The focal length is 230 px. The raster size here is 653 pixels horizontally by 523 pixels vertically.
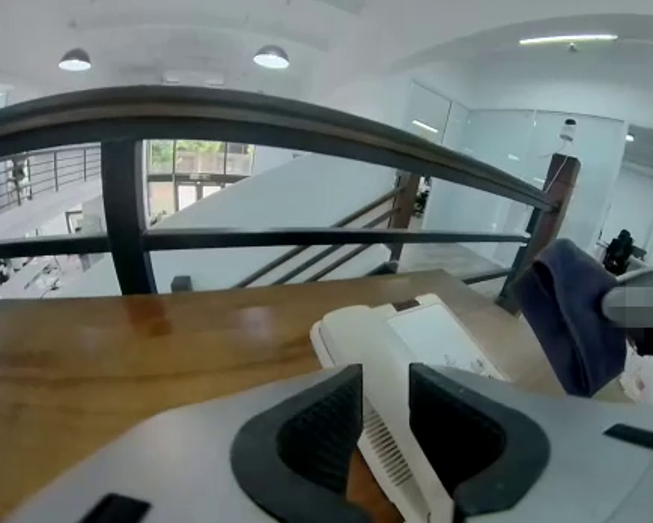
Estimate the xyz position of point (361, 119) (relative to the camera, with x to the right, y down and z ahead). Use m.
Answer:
(0.056, -0.271, 0.387)

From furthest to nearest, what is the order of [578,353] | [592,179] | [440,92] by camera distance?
[440,92], [592,179], [578,353]

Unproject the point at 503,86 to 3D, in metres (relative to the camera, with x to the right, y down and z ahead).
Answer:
(3.150, -3.468, 2.804)

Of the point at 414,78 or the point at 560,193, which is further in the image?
the point at 414,78

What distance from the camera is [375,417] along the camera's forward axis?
0.143 meters

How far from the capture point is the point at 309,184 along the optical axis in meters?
2.149

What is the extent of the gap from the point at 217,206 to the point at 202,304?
1.890 m

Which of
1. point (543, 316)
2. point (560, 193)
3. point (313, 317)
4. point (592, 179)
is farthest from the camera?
point (592, 179)

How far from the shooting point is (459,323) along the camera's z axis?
9.07 inches

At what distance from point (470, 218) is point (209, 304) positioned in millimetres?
4340

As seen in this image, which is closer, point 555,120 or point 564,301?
point 564,301

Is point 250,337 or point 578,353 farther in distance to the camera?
point 250,337

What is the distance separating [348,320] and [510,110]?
5.137 m

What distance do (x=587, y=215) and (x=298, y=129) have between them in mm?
4101

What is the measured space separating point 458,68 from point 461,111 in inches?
36.04

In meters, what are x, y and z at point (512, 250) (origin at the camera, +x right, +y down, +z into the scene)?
(2.982, -0.184, 2.883)

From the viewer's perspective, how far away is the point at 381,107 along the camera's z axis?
3.415 metres

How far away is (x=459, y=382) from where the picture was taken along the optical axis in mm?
75

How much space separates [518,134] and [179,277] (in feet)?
17.752

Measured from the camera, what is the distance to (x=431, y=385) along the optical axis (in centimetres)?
8.1

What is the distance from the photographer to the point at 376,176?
234.2 centimetres

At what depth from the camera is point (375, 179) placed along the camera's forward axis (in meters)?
2.345

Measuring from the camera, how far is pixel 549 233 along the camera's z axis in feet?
2.917
